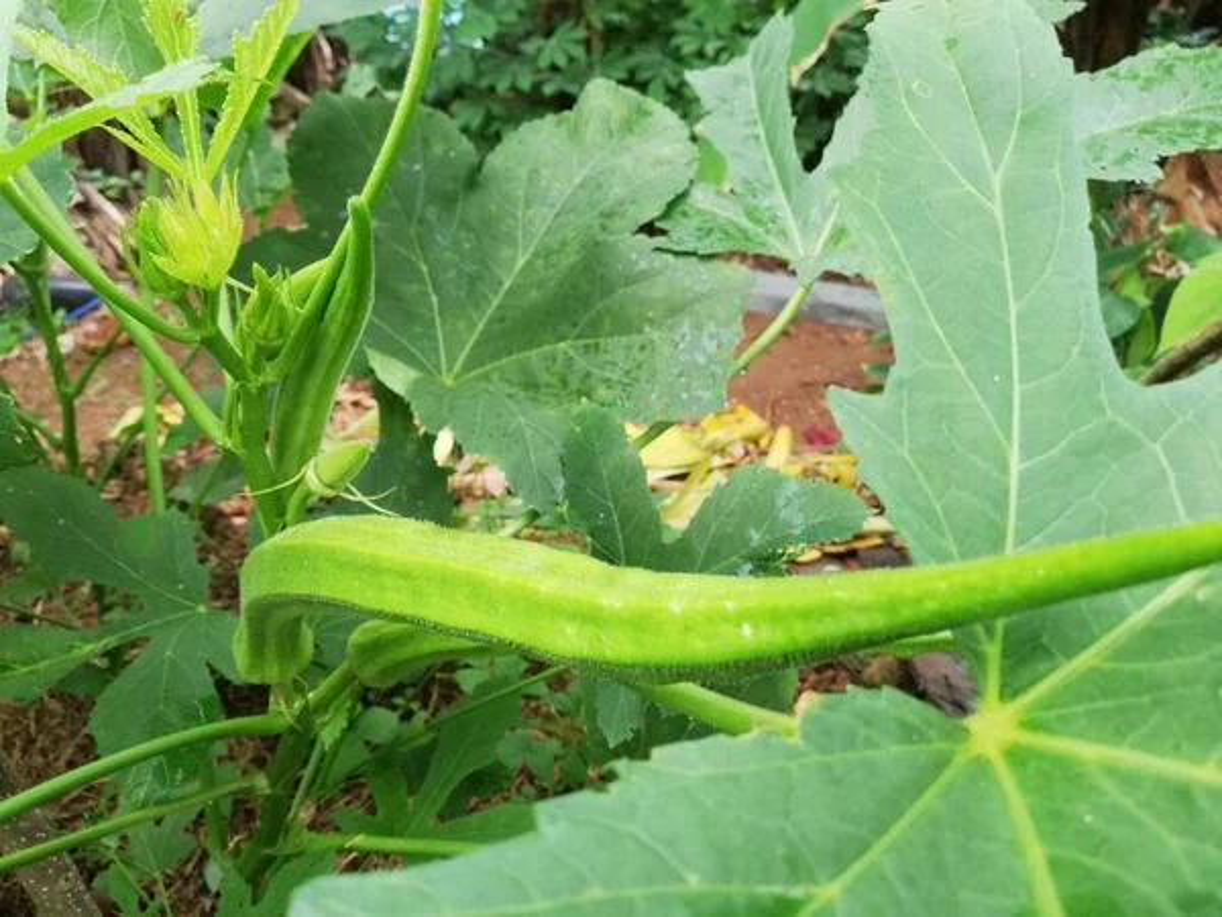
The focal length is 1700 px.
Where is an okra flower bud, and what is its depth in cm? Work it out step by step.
Pixel: (190, 235)
Endpoints: (143, 280), (237, 188)
Size in pixels = √((237 - 143)² + (280 - 188)²) = 132 px
True size ≈ 4.3 cm
Distance from the camera = focal length × true size / size in pixels = 1700 × 4.3 / 132 = 55.4 cm
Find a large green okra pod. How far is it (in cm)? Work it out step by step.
Pixel: (324, 353)
Endpoints: (282, 479), (367, 206)
Size in pixels = √((367 - 282)² + (479 - 206)²) = 286 px
True size ≈ 10.1 cm
Distance from the camera = focal length × true size / size in pixels = 1700 × 10.1 / 286 = 60.0 cm
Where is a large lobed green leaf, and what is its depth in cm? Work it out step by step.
Pixel: (528, 274)
Endpoints: (296, 143), (724, 384)
Size in pixels = √((724 - 296)² + (384 - 143)²) = 491 px
True size ≈ 21.0 cm
Distance from the camera = focal length × true size / size in pixels = 1700 × 21.0 / 491 = 72.7 cm
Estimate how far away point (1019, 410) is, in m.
0.52
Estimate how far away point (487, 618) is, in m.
0.51
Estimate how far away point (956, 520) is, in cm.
50.5
